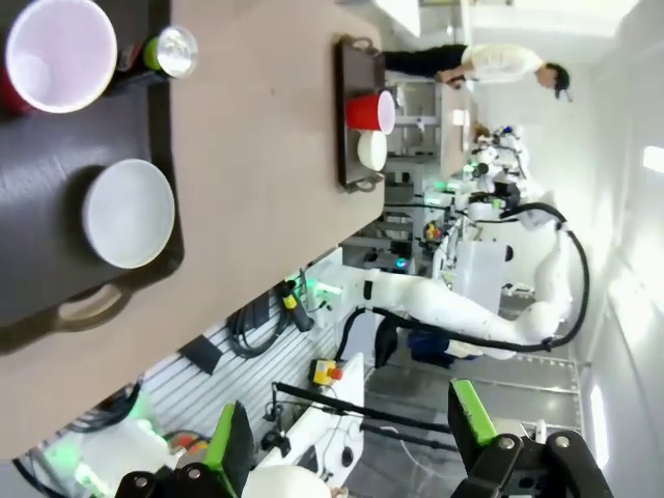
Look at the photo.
1. the depth at the spot at 137,342? Reply in plain English.
It's roughly 43 cm from the lens.
2. Let me know the depth of the spot at 544,140. Reply in plain English.
About 350 cm.
3. For this image, determine the depth of the spot at 435,18. Reply in plain English.
Around 283 cm.
4. What distance separates the spot at 344,363 from the camera? Reply in plain English.
Somewhere near 131 cm.
5. Estimate how far the spot at 544,140 lies from the spot at 435,18 in the physical scene. Reply in plain English.
Estimated: 177 cm.
6. Say which is nearer to the lens: the spot at 534,367 or the spot at 505,38. Reply in plain English.
The spot at 505,38 sits closer.
7. camera to the spot at 167,378 distance pls
Reply in plain English.
It's 65 cm away.
